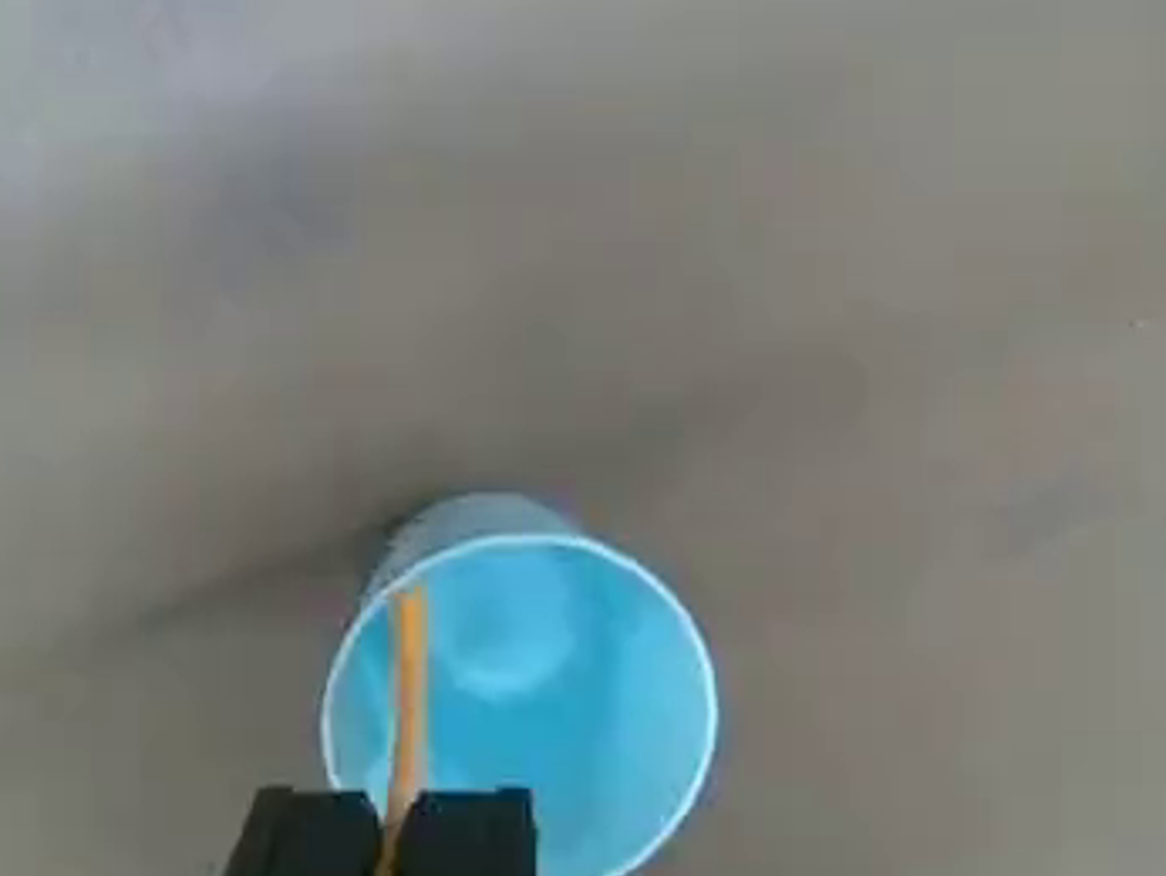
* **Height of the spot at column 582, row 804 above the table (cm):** 5
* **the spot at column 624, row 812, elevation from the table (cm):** 6
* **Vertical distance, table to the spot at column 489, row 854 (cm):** 19
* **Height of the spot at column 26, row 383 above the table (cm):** 0
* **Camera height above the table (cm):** 30
